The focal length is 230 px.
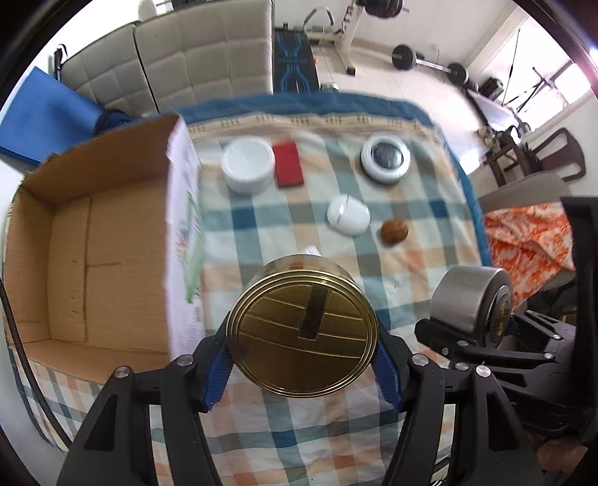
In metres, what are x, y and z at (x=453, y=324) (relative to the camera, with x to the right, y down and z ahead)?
(0.102, 0.052, 0.120)

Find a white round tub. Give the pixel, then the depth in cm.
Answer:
(248, 164), 25.9 cm

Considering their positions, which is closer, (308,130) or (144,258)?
(144,258)

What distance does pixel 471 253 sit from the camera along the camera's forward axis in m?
0.293

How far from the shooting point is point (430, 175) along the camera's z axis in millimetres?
315

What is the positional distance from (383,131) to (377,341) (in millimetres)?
334

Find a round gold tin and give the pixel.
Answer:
(303, 329)

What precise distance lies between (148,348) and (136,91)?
0.876 meters

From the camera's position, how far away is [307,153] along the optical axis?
0.296 m

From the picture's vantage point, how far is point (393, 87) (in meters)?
1.457

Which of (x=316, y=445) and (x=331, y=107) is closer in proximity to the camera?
(x=316, y=445)

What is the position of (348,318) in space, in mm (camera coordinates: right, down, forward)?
(20, 30, 88)

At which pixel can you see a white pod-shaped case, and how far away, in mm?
(348,215), 281 mm

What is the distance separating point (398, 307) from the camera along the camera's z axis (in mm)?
261

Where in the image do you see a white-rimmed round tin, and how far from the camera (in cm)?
[386,158], 30.1 cm

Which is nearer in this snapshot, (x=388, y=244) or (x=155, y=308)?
(x=155, y=308)

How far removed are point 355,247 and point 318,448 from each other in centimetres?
26.4

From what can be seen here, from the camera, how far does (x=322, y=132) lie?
306 mm

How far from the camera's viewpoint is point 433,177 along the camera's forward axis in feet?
1.035

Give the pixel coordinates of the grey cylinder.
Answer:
(468, 303)

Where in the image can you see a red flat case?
(287,164)

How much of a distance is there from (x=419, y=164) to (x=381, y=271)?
0.189 m

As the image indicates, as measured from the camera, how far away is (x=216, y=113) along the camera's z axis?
29.5cm
